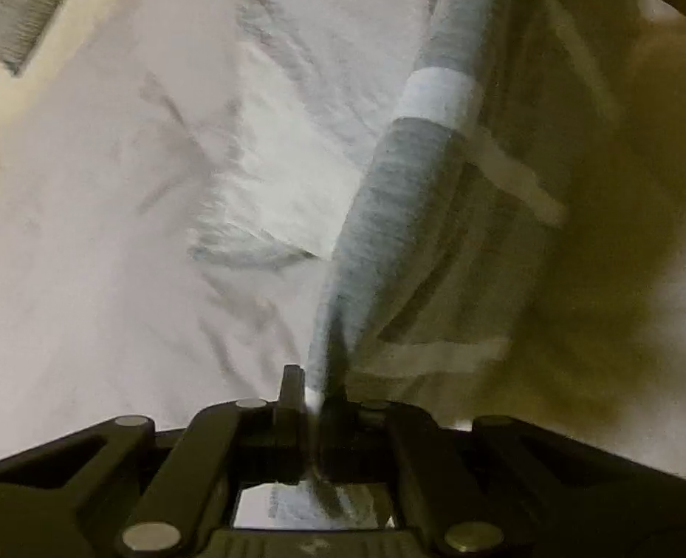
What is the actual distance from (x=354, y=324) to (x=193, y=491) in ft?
0.186

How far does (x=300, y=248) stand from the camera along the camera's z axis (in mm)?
442

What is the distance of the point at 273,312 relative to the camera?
46.0cm

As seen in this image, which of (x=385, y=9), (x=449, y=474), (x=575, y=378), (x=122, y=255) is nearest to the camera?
(x=449, y=474)

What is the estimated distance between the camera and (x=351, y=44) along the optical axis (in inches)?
17.87

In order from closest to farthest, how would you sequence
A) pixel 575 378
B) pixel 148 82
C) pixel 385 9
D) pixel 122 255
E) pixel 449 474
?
1. pixel 449 474
2. pixel 575 378
3. pixel 385 9
4. pixel 122 255
5. pixel 148 82

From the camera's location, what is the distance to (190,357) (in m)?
0.474

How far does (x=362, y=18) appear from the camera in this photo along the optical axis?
45.8cm

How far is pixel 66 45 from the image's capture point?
2.901 ft

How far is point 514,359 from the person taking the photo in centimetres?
30.5

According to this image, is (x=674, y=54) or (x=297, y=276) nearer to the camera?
(x=674, y=54)

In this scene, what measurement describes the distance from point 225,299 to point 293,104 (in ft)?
0.607

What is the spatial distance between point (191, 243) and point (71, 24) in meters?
0.684

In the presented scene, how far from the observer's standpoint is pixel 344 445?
0.101 m

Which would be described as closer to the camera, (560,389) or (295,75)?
(560,389)

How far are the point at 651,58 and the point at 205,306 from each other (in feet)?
1.343

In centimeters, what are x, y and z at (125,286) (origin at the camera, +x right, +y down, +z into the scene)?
(-22.5, 0.9, 54.2)

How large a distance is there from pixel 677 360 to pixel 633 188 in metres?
0.102

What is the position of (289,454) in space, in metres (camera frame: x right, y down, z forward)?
(-0.010, 0.033, 0.100)

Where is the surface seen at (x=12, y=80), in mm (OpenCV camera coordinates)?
(-666, -395, 911)

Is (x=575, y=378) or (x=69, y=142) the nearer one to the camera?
(x=575, y=378)

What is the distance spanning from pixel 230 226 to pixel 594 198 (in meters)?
0.308

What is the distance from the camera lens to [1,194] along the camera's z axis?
0.900m
